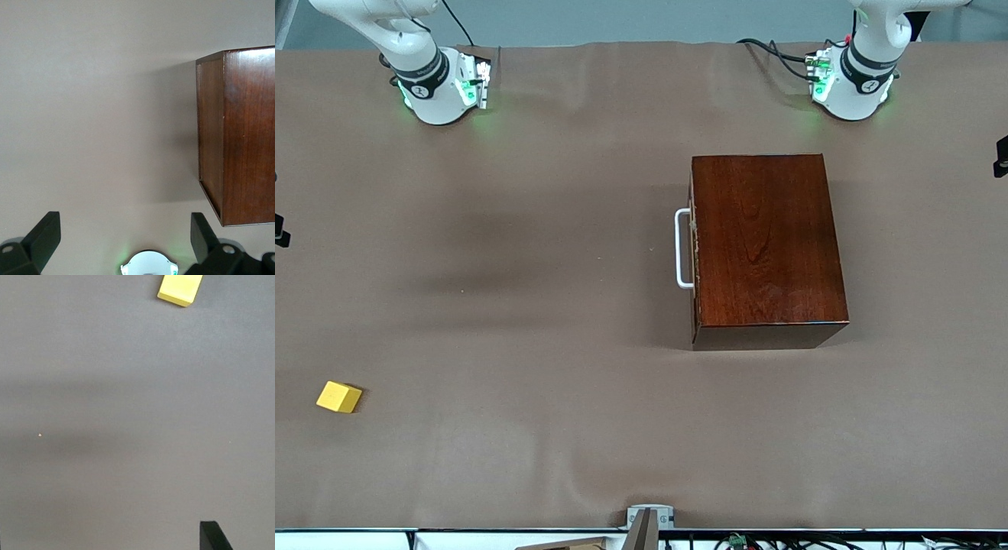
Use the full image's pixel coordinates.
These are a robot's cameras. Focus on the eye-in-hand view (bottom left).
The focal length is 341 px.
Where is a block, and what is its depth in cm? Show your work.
Position in the image: (180, 281)
Edges: (162, 276), (198, 289)
Apparent span = √((198 - 162)² + (289 - 276)²) = 38 px
Actual span ≈ 5.3 cm
Depth = focal length × actual span / apparent span = 341 × 5.3 / 38 = 47.6 cm
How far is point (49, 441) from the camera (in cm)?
57.0
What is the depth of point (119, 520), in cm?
58.9
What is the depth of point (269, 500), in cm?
57.5
